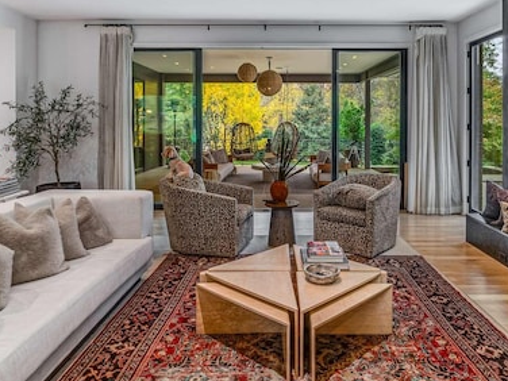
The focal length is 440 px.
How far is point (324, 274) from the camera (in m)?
2.62
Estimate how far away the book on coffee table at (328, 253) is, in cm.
296.5
